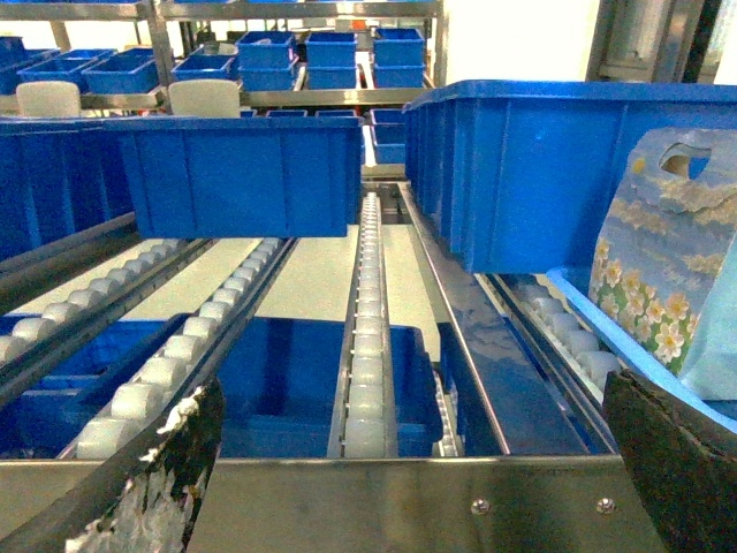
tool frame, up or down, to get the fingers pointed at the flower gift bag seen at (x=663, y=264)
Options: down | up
down

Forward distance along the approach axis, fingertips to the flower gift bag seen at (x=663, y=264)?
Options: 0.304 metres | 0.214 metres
0.214 metres

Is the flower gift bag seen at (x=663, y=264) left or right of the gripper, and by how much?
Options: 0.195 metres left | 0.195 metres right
0.195 metres right

